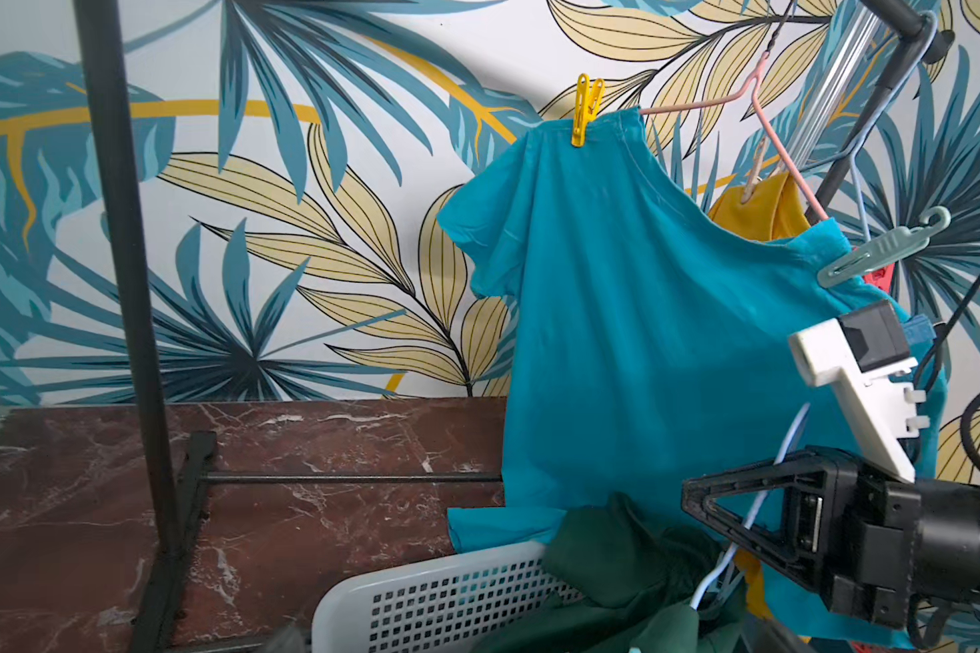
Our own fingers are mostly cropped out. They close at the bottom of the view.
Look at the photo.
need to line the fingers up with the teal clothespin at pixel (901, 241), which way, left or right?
Right
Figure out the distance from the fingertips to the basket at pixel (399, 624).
37.8 cm
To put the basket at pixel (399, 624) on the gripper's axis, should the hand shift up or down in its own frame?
Down
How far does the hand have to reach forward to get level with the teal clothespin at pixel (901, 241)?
21.7 cm
